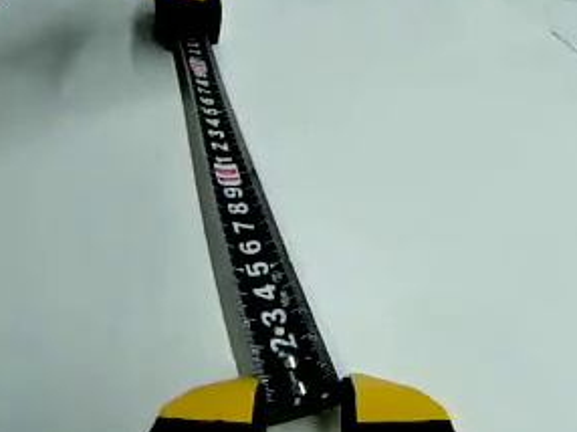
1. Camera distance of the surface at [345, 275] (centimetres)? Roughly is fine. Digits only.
16
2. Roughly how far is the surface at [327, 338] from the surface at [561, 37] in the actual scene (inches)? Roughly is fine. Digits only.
15
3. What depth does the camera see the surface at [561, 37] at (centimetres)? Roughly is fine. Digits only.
32
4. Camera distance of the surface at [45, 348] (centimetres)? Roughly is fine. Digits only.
14
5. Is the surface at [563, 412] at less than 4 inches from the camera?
no
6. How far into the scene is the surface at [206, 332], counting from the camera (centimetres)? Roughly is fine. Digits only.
15
